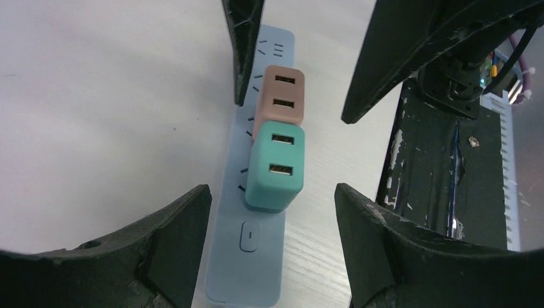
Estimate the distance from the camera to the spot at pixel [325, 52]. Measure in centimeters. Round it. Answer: 30 cm
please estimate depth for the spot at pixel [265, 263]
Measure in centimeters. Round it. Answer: 16 cm
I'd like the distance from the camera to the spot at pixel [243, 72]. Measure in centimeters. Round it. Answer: 13 cm
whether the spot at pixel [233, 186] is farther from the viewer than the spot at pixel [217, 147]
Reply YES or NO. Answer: NO
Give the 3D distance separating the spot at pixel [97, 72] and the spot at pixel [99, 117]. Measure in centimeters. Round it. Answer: 4 cm
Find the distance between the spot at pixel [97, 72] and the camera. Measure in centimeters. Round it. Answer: 23 cm
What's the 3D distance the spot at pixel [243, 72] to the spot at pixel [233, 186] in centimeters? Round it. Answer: 8 cm
